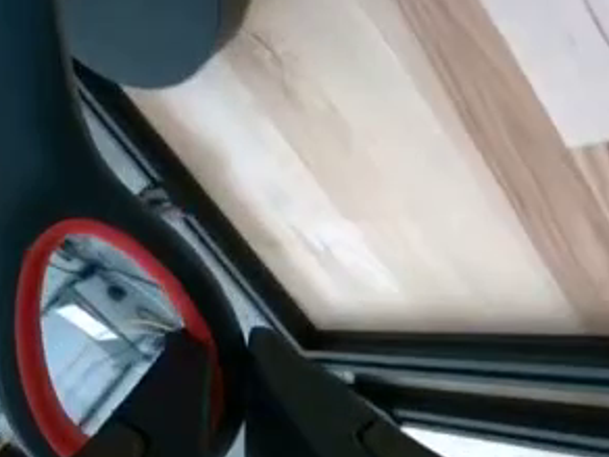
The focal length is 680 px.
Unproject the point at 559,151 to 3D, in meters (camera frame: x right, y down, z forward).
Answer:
(0.095, -0.029, 0.283)

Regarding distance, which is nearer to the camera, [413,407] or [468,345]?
[468,345]

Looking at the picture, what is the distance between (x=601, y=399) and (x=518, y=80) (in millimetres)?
171

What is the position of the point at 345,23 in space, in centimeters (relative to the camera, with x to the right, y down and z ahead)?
(1.5, -8.4, 29.0)

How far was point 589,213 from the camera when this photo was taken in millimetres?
298

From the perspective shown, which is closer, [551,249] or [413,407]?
[551,249]

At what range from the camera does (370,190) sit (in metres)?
0.36

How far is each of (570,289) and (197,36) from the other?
0.20 metres

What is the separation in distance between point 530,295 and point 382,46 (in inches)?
5.67

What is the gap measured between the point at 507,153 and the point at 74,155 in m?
0.23

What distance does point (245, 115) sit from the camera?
36.3cm

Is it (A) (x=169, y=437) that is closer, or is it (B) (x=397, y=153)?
(A) (x=169, y=437)

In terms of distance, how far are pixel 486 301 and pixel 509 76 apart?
0.457ft

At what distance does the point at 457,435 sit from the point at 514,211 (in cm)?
19.5

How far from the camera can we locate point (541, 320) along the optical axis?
35.9cm

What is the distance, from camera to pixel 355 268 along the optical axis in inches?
16.21

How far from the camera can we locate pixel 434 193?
1.097 feet

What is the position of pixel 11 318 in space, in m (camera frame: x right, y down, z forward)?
(-0.044, 0.013, 0.095)

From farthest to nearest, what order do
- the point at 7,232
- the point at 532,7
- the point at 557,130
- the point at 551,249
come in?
1. the point at 551,249
2. the point at 557,130
3. the point at 532,7
4. the point at 7,232

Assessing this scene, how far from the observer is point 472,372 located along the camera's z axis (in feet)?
1.28

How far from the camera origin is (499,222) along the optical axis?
32.7cm

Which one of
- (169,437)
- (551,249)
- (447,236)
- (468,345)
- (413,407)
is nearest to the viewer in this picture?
(169,437)

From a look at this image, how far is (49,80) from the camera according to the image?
0.09 m
